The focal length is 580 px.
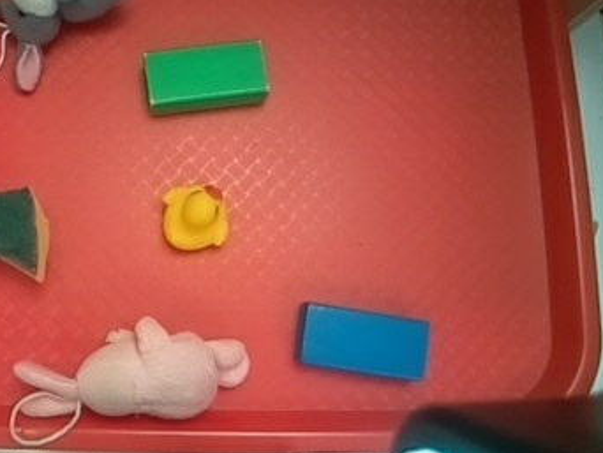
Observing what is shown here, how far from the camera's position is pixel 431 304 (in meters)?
0.306

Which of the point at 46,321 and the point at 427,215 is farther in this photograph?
the point at 427,215

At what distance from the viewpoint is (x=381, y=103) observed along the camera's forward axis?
12.61 inches

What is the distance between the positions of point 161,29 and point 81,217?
10.9cm

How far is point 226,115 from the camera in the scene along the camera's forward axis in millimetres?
302

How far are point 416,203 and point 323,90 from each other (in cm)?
7.5

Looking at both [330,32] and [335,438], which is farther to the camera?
[330,32]

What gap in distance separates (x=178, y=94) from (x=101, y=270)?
0.096 meters

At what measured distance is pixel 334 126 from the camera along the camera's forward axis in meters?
0.313

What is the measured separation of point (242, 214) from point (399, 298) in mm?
89

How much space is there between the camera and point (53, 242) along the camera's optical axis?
27.2 cm

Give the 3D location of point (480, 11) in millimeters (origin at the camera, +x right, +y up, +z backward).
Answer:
(98, 117, -342)

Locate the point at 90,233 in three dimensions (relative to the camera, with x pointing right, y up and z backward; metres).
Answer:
(-0.103, -0.003, -0.277)

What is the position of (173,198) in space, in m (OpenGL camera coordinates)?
(-0.060, 0.014, -0.275)

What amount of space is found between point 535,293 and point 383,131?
11.3 cm

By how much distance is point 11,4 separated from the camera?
268 millimetres

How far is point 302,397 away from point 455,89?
0.593 feet

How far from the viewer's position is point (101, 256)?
27.6 centimetres

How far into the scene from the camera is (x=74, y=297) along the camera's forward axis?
0.270m

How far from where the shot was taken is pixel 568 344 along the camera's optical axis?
312mm

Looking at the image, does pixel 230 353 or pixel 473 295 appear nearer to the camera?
pixel 230 353
